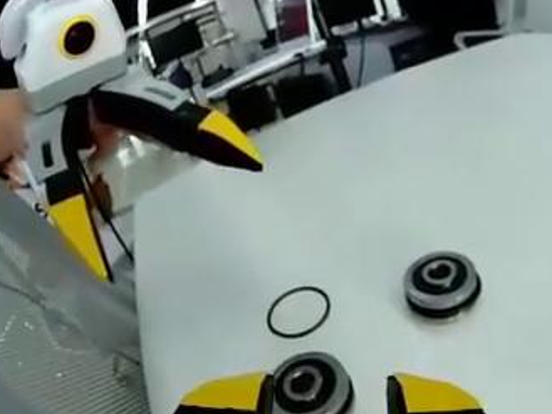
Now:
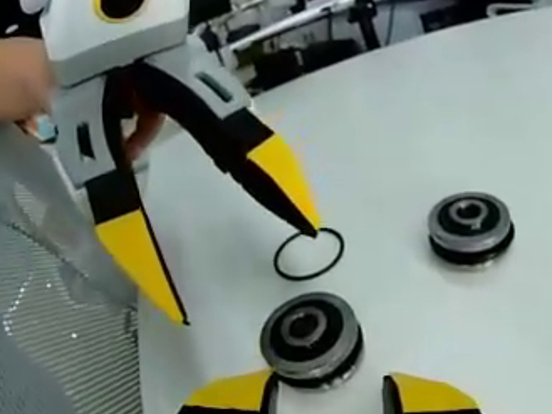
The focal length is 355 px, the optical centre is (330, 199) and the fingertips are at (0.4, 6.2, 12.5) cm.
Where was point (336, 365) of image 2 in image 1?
out of view
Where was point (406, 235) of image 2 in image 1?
[385, 291]
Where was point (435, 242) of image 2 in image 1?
[411, 300]
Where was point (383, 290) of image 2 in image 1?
[367, 344]
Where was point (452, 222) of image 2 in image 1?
[425, 283]
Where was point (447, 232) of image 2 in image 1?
[421, 292]
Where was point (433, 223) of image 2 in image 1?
[408, 284]
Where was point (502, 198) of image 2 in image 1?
[469, 255]
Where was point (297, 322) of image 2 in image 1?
[296, 380]
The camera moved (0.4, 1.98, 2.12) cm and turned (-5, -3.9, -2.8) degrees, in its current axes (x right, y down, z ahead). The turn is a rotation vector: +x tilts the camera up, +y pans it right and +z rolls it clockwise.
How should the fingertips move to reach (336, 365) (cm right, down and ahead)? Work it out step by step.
Same point in image 1: out of view, so can't triangulate
Depth by eye ≈ 12.2 cm
Right of the camera ≈ 0.2 cm
Down from the camera ≈ 6.2 cm
From the fingertips = (right, down, depth) - fingertips = (0.2, 6.2, 12.2) - (0.4, 6.2, 12.5) = (-0.2, 0.0, -0.3) cm
Would the fingertips close on that exact spot? yes
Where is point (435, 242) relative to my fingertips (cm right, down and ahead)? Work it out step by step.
Same point in image 1: (411, 300)
Lens distortion: too large to triangulate
Depth by eye ≈ 16.4 cm
Right of the camera = (x - centre x) × depth / focal length = (435 - 330) × 16.4 / 355 = 4.9 cm
Down from the camera = (y - centre y) × depth / focal length = (242 - 199) × 16.4 / 355 = 2.0 cm
From the fingertips = (right, down, depth) - fingertips = (4.9, 2.0, 16.4) - (0.4, 6.2, 12.5) = (4.5, -4.2, 3.9) cm
Would the fingertips close on that exact spot? no
